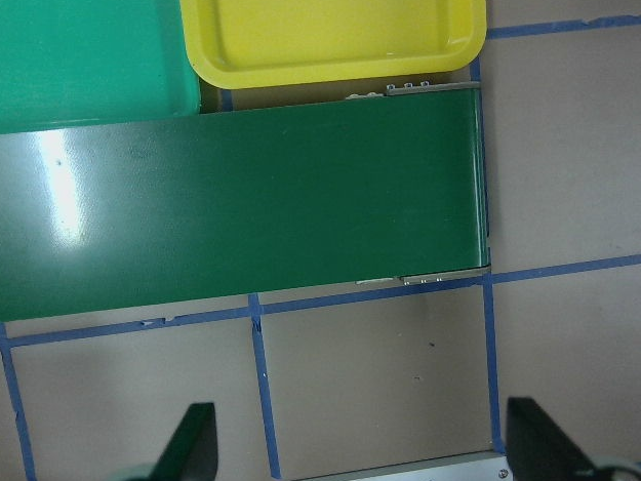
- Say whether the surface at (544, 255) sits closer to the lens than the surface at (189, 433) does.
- no
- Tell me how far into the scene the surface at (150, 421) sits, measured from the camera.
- Looks like 482 mm.
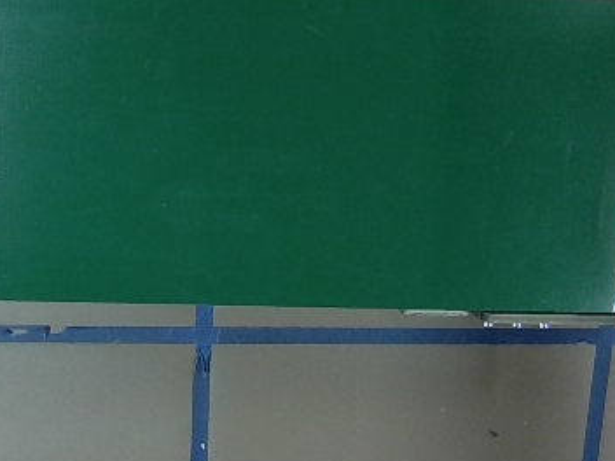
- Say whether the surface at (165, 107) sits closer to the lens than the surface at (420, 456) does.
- yes
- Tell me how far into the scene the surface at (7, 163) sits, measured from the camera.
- Looks like 362 mm.
